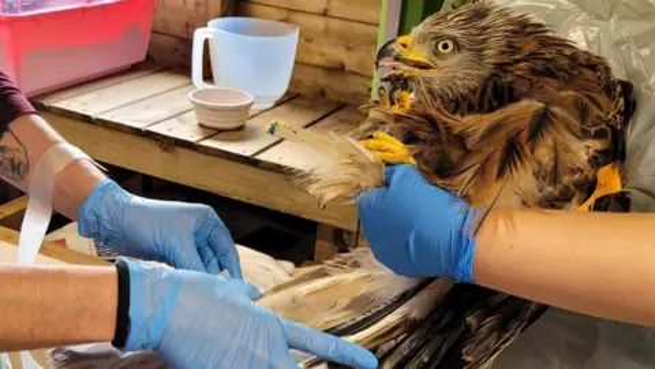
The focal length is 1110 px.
depth to the wooden slat @ [202, 172] (centimeters)	166
length estimate for the small white bowl (centimeters)	9
the small white bowl z distance from camera (centimeters)	165
the blue nitrile glove @ [158, 230]–the wooden slat @ [202, 172] distance (centimeters)	50
the black wristband max extent (centimeters)	8
breadth of the white plastic jug (centimeters)	16
